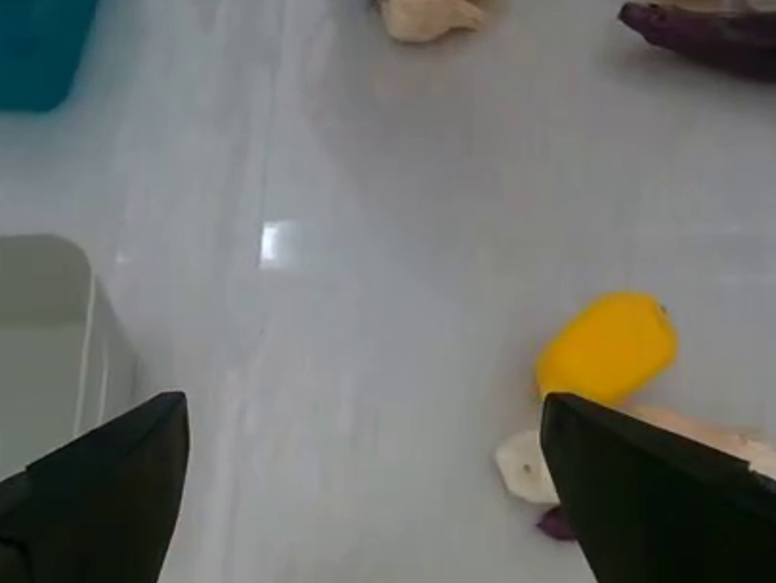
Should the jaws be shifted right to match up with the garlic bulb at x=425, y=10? yes
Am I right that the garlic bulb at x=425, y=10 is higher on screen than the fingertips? yes
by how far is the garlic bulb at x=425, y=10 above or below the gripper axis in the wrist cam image 10.6 cm up
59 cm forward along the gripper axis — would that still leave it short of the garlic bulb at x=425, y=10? no
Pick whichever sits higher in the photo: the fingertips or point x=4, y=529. the fingertips
